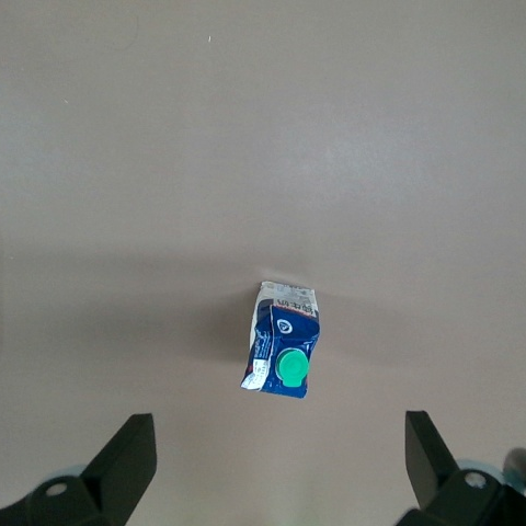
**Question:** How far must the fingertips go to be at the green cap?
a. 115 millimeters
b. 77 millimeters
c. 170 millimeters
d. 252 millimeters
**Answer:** d. 252 millimeters

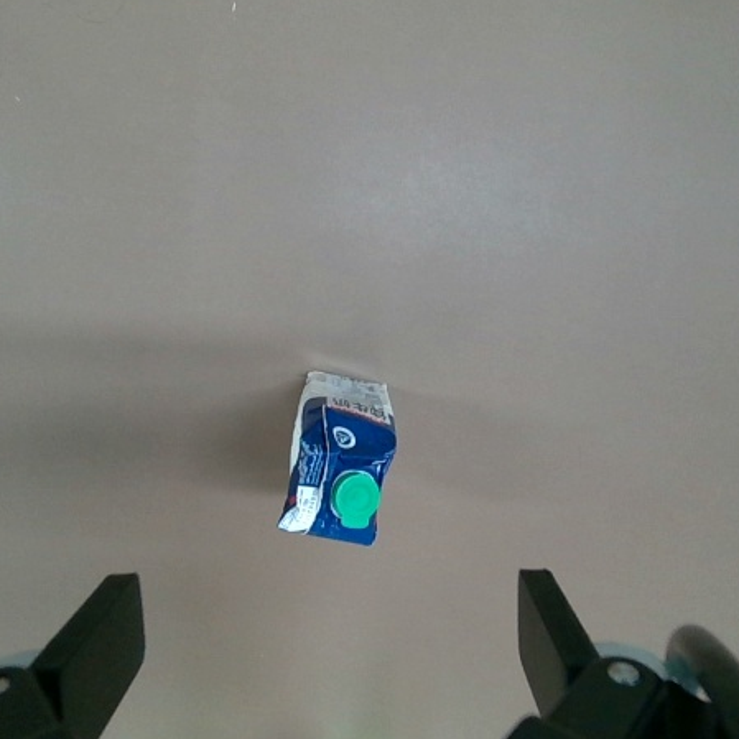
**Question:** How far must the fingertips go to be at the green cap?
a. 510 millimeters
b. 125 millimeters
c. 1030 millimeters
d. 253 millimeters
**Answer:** d. 253 millimeters

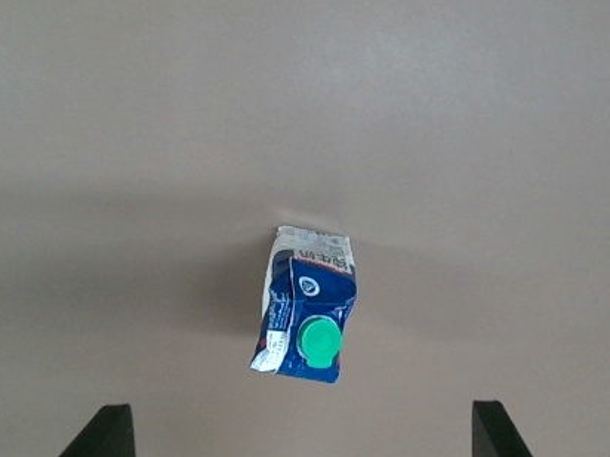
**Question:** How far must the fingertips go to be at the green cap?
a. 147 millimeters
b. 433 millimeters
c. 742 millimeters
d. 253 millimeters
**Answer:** d. 253 millimeters

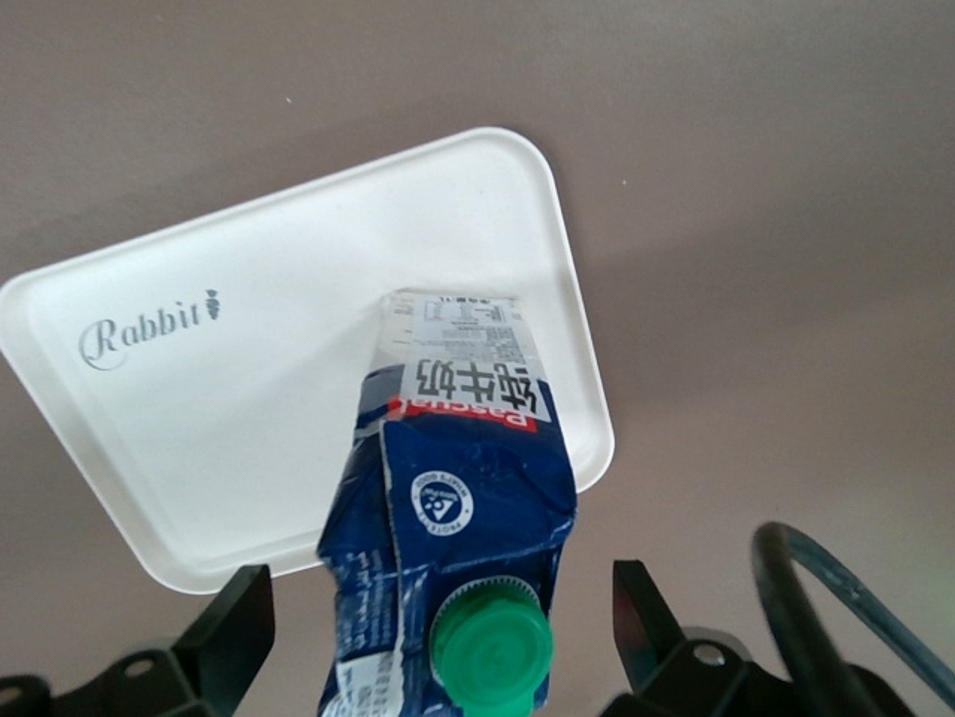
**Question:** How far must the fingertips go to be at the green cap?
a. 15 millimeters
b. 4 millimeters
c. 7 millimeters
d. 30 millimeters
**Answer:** d. 30 millimeters

